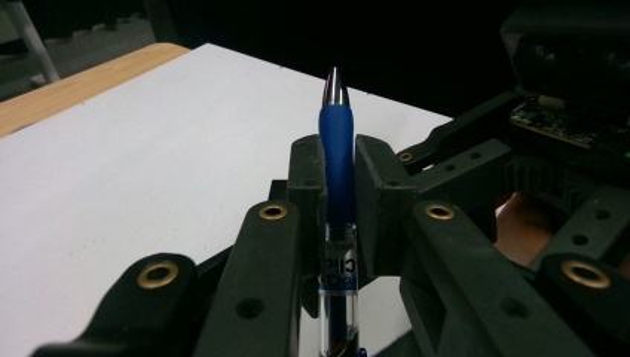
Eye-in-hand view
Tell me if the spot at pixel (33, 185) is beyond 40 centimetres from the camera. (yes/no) no
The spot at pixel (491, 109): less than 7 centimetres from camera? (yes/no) no
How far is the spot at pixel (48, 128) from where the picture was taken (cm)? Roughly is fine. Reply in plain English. The spot at pixel (48, 128) is at a depth of 30 centimetres.
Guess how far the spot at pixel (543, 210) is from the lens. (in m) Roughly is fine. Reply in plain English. In this image, the depth of the spot at pixel (543, 210) is roughly 0.13 metres.
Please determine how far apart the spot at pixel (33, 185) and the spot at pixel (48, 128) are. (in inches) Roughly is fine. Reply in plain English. The spot at pixel (48, 128) lies at a distance from the spot at pixel (33, 185) of about 3 inches.
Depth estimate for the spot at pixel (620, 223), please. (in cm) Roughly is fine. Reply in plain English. The estimated depth of the spot at pixel (620, 223) from the camera is 8 centimetres.
